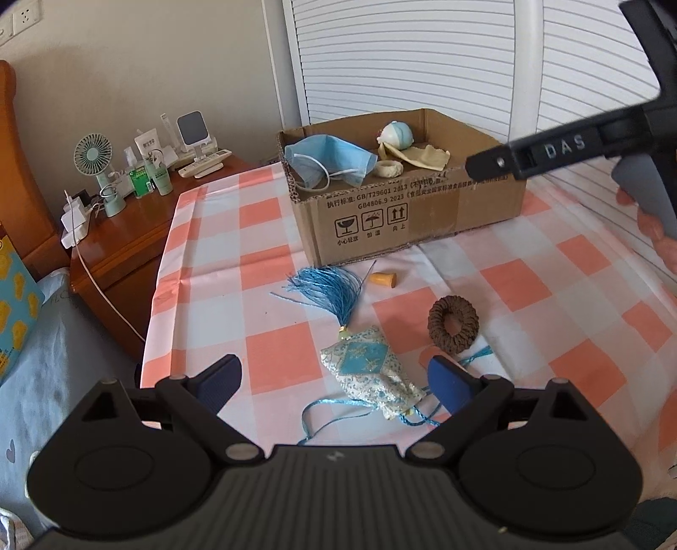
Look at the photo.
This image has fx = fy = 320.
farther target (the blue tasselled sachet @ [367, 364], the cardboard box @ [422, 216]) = the cardboard box
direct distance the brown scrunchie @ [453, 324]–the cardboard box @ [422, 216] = 11 cm
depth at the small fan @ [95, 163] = 53 cm
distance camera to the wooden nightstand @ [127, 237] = 52 cm
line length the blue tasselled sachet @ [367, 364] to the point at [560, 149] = 17 cm
